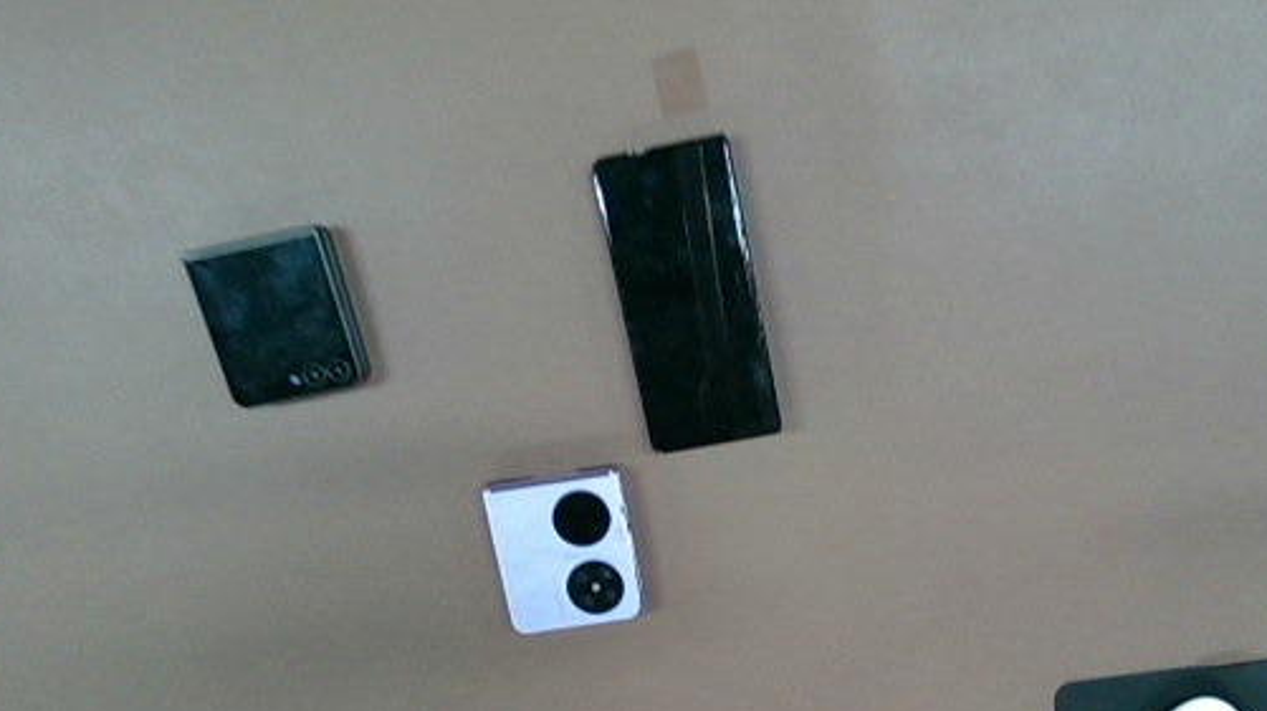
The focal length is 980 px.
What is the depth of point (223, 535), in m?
0.55
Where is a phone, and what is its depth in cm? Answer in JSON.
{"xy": [668, 198], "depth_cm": 50.0}
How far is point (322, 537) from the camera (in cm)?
54.9
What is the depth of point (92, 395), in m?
0.53
